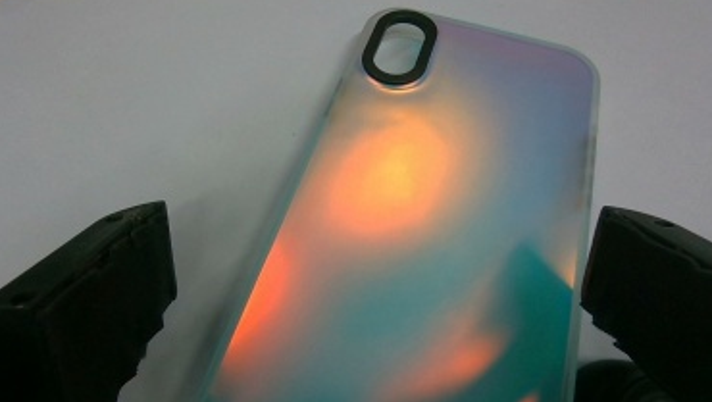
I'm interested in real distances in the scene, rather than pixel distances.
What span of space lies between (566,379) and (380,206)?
5.9 cm

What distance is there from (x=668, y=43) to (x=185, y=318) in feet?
0.585

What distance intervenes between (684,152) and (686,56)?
0.041 metres

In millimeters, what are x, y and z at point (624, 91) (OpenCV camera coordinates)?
(87, -35, 138)

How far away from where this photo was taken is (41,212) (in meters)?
0.111

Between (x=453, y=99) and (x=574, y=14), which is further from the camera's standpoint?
(x=574, y=14)

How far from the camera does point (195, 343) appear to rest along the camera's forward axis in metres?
0.099

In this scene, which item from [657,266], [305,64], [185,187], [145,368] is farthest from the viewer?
[305,64]

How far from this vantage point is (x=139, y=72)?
134 millimetres

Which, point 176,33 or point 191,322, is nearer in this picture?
point 191,322

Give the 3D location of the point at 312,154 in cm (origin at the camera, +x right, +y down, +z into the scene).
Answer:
(-1.3, -1.3, 12.2)

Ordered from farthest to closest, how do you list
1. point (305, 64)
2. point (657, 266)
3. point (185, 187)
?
1. point (305, 64)
2. point (185, 187)
3. point (657, 266)

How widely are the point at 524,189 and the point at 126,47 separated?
0.136 metres

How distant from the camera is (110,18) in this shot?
0.144 m

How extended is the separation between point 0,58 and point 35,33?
1.4 centimetres

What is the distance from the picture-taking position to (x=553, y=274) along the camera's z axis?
0.106 m

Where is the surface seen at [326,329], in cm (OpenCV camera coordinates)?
(-0.6, 2.7, 8.6)

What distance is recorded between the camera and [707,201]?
0.122m

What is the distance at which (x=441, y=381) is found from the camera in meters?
0.083

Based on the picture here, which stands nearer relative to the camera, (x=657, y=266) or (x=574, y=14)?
(x=657, y=266)

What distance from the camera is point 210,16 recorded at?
0.146 metres

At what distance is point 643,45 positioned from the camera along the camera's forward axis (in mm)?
148
